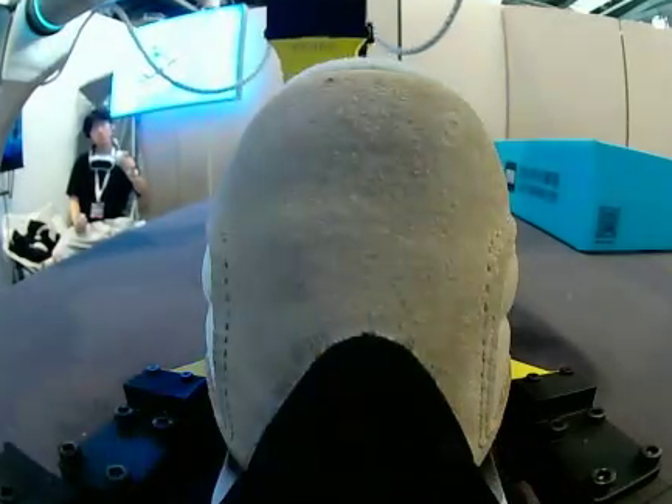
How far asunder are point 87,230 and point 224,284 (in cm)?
190.3

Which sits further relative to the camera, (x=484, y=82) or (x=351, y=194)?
(x=484, y=82)

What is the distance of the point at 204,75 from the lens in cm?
171.0

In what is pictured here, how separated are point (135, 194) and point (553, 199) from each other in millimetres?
2046

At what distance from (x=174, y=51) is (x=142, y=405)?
2.292 m

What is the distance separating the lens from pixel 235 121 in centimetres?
189.5

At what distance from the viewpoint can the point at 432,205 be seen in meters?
0.059

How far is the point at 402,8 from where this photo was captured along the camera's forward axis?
4.265 feet

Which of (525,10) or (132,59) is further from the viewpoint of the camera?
(132,59)

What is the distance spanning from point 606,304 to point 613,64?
2.066 meters

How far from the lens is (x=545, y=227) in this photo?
415 millimetres

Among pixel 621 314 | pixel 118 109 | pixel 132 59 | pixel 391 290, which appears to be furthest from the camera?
pixel 118 109

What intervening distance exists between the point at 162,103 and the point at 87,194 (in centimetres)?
77.1

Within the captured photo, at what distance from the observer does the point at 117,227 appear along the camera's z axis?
59.17 inches

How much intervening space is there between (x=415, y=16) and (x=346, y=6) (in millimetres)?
1630

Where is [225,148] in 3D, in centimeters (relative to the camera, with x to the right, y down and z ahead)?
(-71.9, -65.8, 194.7)

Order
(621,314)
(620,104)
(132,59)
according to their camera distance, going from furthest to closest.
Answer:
(132,59) → (620,104) → (621,314)

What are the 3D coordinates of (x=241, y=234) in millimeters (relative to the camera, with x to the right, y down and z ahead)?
(-19, -3, 64)

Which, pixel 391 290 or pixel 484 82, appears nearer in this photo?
pixel 391 290

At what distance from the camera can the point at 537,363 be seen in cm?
15.0

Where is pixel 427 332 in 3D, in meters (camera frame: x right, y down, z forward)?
(0.017, 0.015, 0.058)

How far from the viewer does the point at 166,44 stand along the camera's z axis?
1628 mm

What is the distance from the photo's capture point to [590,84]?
129.1 centimetres
